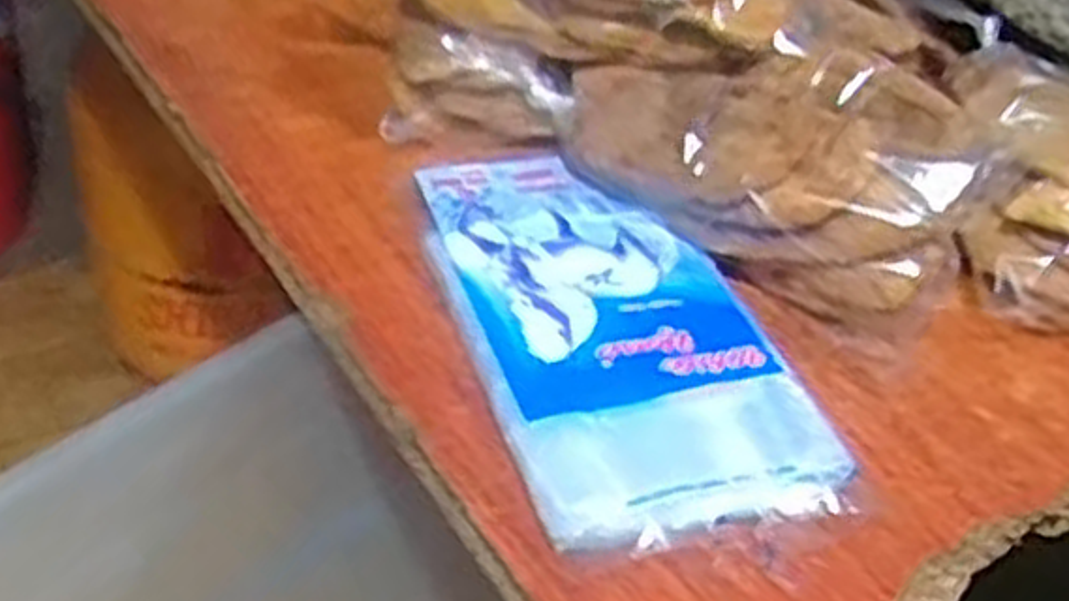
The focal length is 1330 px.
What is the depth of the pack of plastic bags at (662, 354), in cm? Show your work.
Edge pixels: (415, 174), (839, 506)
Actual size ≈ 19.3 cm
Size in pixels = √((839 - 415)² + (506 - 174)²) = 539 px
Distance = focal length × actual size / size in pixels = 1330 × 19.3 / 539 = 47.6 cm
